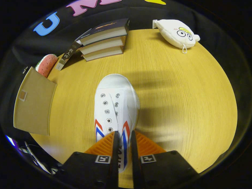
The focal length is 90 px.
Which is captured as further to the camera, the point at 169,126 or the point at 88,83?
the point at 88,83

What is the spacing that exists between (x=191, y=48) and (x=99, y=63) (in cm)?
35.8

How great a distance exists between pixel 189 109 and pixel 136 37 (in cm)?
40.0

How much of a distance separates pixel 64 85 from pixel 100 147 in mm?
341

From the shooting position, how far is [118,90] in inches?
6.06

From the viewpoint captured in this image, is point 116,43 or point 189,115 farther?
point 116,43

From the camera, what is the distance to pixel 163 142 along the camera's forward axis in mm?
134

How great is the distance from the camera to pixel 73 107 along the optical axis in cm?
23.9

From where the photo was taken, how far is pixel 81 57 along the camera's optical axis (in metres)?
0.376

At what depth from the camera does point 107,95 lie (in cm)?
15.4

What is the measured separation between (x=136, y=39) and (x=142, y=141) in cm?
42.6

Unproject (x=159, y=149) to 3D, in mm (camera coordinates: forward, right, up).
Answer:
(77, 39, -73)

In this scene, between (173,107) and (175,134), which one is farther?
(173,107)

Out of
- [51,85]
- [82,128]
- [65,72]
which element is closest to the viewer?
[82,128]

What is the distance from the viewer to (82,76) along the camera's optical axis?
0.292m

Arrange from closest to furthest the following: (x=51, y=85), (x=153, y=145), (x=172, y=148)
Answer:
(x=153, y=145) → (x=172, y=148) → (x=51, y=85)

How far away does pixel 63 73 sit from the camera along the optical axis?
36.8 centimetres

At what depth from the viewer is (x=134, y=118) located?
13.9 centimetres

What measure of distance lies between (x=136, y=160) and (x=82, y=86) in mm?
277

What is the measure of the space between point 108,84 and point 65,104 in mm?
211

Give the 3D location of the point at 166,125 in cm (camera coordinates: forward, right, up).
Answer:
(14.8, 7.9, -6.7)

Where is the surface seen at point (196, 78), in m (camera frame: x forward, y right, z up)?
(0.167, 0.176, 0.049)

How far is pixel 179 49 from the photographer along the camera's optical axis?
22.8 centimetres
